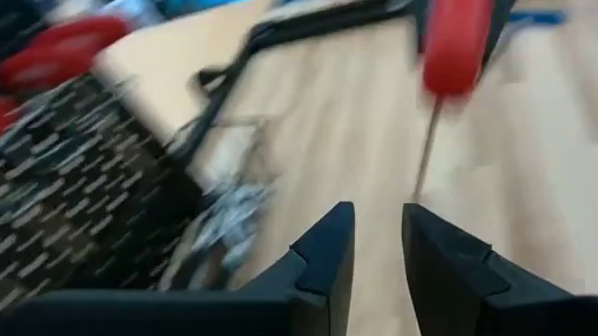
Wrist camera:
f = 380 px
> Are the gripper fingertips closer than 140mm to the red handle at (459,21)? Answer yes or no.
Yes
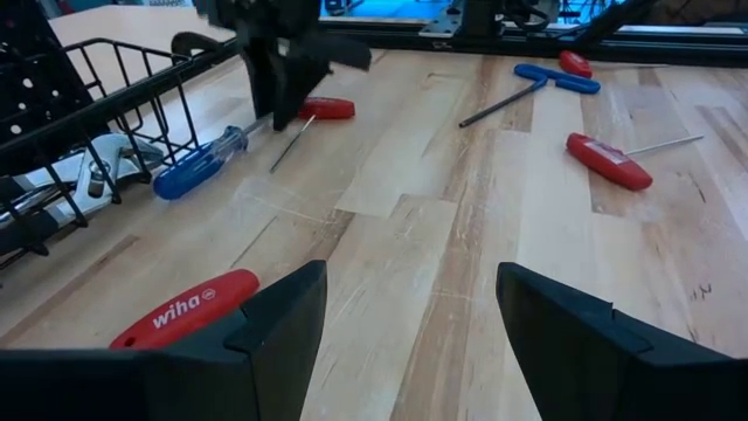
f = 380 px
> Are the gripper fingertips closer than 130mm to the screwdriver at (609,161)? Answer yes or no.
No
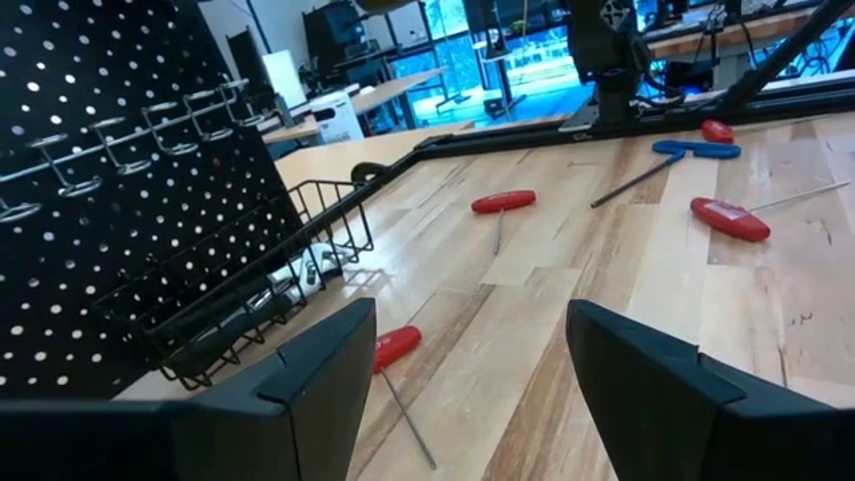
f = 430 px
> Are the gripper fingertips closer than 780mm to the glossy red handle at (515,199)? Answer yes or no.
Yes
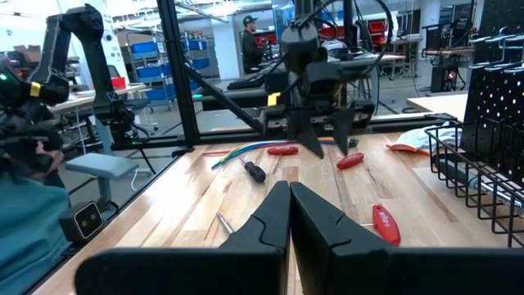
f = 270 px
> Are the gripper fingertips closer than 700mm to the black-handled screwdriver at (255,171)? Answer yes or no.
Yes
